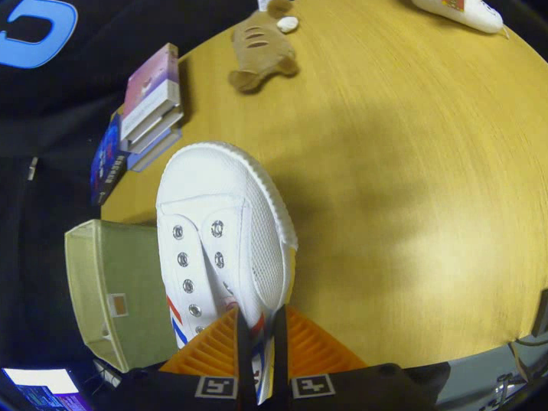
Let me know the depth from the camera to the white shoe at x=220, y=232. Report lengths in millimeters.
The z-distance from the camera to the white shoe at x=220, y=232 is 131 millimeters.
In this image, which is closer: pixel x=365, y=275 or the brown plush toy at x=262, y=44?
Between pixel x=365, y=275 and the brown plush toy at x=262, y=44, the one more in the foreground is pixel x=365, y=275.
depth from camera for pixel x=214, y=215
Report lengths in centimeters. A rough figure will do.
From where the picture was taken, pixel x=214, y=215 is about 13 centimeters away.
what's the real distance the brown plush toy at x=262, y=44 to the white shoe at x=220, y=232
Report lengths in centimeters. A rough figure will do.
Measured in 3D, the distance from the brown plush toy at x=262, y=44 to the white shoe at x=220, y=232 is 38 centimeters.
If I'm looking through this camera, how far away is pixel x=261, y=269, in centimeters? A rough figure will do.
Relative to the camera, pixel x=261, y=269 sits at a depth of 12 centimeters.
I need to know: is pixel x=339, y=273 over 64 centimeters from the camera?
nope
